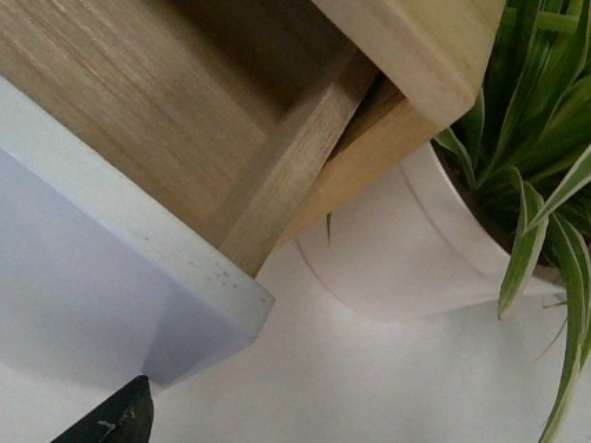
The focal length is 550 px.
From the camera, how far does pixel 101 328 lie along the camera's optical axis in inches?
4.23

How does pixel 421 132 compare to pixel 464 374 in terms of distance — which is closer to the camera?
pixel 421 132

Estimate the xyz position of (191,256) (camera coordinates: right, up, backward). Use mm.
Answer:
(-16, -5, -84)

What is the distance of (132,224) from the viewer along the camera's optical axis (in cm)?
8.1

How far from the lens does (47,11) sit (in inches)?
6.72

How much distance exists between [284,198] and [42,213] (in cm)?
5.1

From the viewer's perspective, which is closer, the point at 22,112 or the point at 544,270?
the point at 22,112

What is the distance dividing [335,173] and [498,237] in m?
0.14

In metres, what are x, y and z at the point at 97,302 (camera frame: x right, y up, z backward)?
(-0.035, -0.015, -0.099)

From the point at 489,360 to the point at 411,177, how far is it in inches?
9.19

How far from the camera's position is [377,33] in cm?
11.6

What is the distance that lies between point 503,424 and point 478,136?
0.804 ft

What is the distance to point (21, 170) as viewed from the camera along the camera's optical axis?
7.7 centimetres

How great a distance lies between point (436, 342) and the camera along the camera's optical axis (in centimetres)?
39.8

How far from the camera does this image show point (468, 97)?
119mm

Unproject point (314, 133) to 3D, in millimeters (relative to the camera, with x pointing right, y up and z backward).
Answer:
(5, 21, -133)

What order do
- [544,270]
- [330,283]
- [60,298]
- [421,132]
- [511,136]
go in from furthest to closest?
[330,283]
[511,136]
[544,270]
[421,132]
[60,298]

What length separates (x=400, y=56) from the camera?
0.12 m

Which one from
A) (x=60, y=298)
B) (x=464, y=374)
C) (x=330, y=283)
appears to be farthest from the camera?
(x=464, y=374)

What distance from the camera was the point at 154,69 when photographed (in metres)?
0.18

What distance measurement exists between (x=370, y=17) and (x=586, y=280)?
0.14 m

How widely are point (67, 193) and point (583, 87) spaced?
0.743 feet

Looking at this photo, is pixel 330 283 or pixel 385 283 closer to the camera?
pixel 385 283
